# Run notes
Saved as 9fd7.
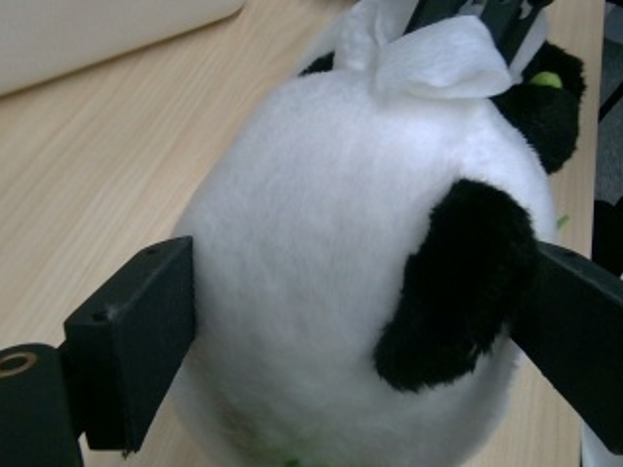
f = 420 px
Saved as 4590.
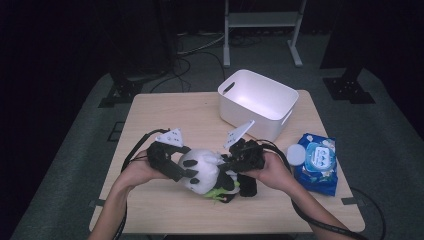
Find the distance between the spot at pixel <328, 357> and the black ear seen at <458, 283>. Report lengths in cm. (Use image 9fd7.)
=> approximately 3.6 centimeters
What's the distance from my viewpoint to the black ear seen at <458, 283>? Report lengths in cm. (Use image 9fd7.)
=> approximately 9.7 centimeters
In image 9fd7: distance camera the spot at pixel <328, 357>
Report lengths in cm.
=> approximately 10.5 centimeters
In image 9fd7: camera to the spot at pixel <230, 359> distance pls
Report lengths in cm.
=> approximately 9.6 centimeters
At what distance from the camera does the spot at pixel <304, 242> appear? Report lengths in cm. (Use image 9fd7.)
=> approximately 10.3 centimeters
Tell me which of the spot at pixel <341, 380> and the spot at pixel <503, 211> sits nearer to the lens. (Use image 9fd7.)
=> the spot at pixel <503, 211>
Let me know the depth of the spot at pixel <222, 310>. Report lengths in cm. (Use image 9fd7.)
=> approximately 9.4 centimeters
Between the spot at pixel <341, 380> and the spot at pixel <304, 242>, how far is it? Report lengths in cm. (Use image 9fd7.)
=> approximately 3.6 centimeters
